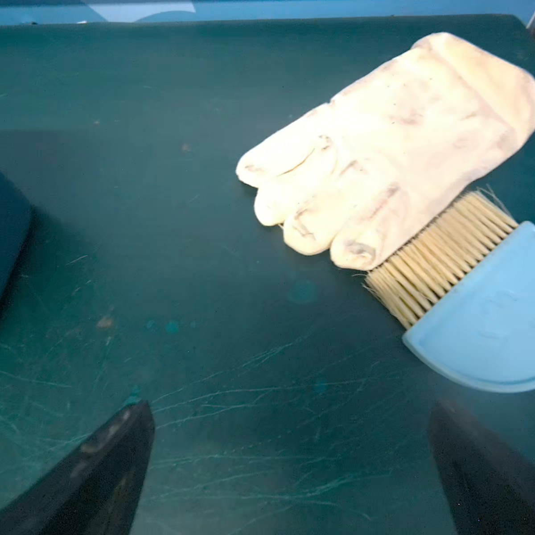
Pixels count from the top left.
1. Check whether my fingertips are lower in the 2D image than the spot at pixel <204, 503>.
no
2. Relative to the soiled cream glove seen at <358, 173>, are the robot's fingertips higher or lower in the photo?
lower
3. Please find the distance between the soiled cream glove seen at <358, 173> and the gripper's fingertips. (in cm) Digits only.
18.9
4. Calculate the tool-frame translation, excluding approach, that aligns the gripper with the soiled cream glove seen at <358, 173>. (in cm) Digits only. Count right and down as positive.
(5.2, -3.7)
